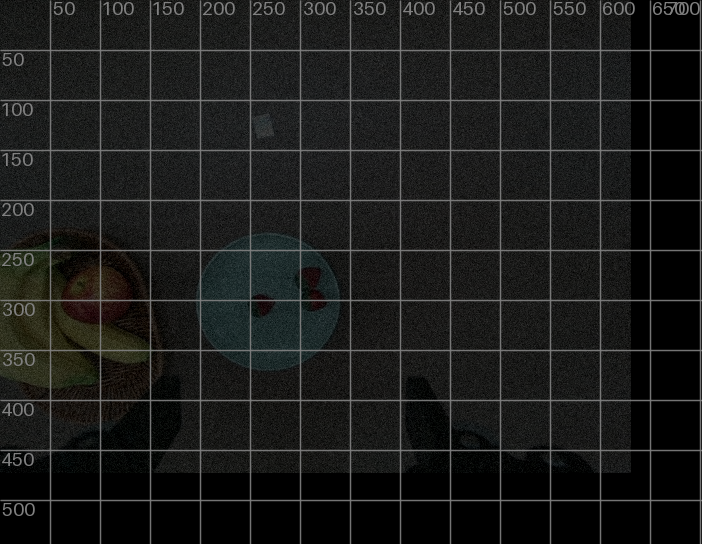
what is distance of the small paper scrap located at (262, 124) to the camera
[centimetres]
51.2
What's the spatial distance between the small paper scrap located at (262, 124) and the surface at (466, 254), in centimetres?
34.3
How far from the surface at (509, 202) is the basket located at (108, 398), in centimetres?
64.0
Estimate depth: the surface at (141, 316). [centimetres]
52.8
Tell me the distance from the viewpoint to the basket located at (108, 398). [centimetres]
54.4
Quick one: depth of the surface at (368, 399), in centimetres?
58.4
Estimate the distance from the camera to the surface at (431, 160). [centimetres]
53.1
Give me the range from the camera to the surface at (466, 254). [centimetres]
55.5
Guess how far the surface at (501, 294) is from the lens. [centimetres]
56.7
